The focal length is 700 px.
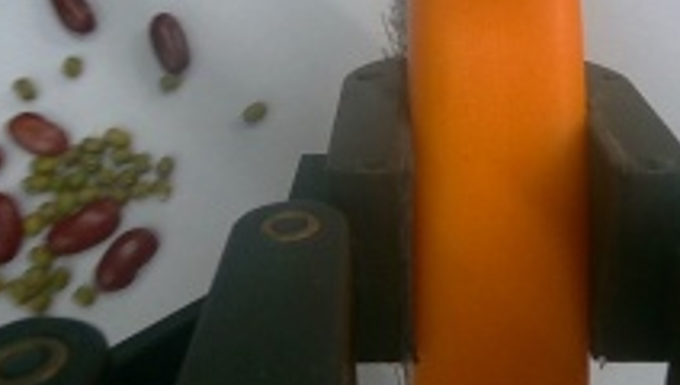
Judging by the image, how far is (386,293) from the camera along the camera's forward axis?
70mm

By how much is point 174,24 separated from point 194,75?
1.3 centimetres

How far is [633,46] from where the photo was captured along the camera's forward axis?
8.26 inches

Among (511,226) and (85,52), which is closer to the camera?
(511,226)

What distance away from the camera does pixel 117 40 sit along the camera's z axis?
0.175 m

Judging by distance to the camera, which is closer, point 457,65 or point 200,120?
point 457,65

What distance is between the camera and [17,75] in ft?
0.554

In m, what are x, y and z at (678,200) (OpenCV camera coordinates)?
(0.032, 0.001, 0.064)

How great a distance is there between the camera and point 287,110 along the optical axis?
18.3 cm

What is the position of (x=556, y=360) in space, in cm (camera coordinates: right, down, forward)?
(2.2, 1.7, 7.1)

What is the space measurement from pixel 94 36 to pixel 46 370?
130mm

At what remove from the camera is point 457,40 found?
7.0 cm

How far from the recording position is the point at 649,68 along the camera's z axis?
0.210 m

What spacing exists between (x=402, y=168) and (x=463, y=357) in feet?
0.067

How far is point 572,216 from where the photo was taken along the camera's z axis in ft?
0.231

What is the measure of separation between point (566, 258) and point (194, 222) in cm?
11.8
